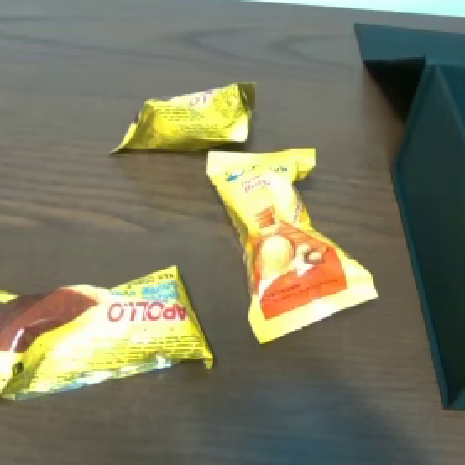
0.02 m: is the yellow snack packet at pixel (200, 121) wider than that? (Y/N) Y
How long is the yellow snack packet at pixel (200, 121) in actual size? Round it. about 0.09 m
